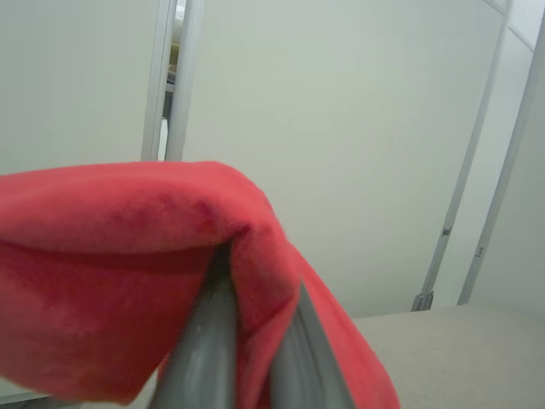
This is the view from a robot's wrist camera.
Which has the larger distance to the camera, the spot at pixel [188, 139] or the spot at pixel [464, 68]?
=> The spot at pixel [464, 68]
From where the camera sits, does the spot at pixel [214, 77] lie nearer than the spot at pixel [497, 186]? Yes or no?
=> Yes
Looking at this photo, would you say the spot at pixel [467, 191] is nearer to the camera than the spot at pixel [544, 370]? Yes or no?
=> No
What is the Euclidean distance between the spot at pixel [188, 139] and the spot at pixel [464, 68]?
=> 37.1 inches
How far off is the spot at pixel [436, 137] from whoever took this picture?
=> 38.1 inches
Let me check the distance from the spot at pixel [544, 370] to the spot at pixel [467, 191].
=> 30.8 inches
